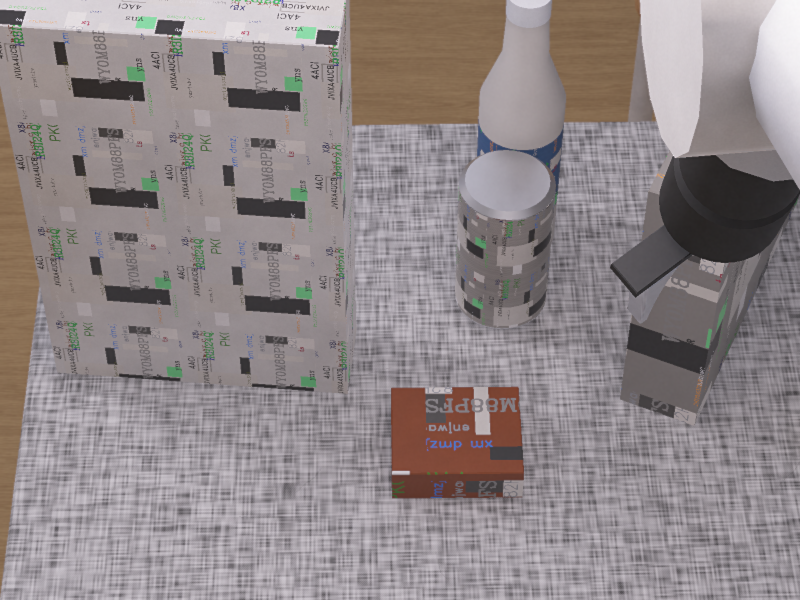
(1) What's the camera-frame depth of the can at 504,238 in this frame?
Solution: 1.38 m
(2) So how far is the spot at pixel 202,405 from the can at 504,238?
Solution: 0.24 m
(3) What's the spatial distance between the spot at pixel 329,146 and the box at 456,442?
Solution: 0.24 m
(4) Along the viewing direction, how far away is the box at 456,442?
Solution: 1.36 m
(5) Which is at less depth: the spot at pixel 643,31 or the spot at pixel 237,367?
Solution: The spot at pixel 643,31
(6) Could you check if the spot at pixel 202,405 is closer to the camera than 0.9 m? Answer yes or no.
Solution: No
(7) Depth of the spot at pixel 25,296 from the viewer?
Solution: 2.61 m
